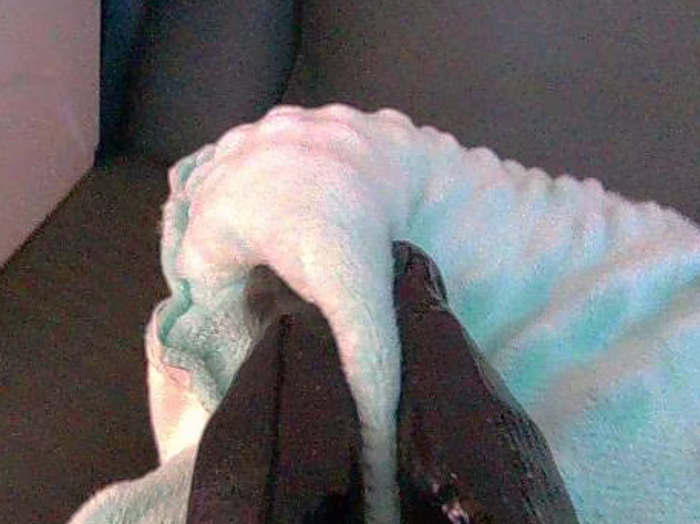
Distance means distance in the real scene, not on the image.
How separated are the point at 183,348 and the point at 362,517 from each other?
5.7cm

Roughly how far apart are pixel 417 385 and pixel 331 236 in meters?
0.02

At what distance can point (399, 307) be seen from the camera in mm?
79

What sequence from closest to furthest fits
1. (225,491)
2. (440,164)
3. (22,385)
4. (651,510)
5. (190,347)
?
(225,491) → (651,510) → (190,347) → (440,164) → (22,385)

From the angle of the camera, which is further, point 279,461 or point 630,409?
point 630,409

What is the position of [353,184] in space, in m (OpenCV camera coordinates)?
(0.000, -0.012, 0.097)

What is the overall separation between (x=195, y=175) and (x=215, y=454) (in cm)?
7.6

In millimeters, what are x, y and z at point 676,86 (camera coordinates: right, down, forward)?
(238, -129, 464)

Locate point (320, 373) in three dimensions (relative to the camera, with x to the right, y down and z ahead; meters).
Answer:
(-0.003, 0.012, 0.070)

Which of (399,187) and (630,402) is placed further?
(399,187)

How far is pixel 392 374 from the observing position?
0.07 meters

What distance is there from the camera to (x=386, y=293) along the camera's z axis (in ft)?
0.26

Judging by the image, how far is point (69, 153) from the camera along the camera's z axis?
18.07 inches

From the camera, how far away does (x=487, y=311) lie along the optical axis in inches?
4.56

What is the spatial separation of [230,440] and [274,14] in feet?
1.68

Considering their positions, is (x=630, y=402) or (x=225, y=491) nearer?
(x=225, y=491)

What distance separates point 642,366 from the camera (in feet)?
0.34

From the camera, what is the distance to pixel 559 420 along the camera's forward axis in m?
0.09

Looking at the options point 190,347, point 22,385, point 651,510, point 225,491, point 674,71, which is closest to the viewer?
point 225,491

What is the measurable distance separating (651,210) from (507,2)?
1.150ft

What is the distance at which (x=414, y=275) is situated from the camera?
8.8 centimetres

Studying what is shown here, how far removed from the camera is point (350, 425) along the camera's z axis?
0.217 feet

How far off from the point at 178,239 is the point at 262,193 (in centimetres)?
3.5
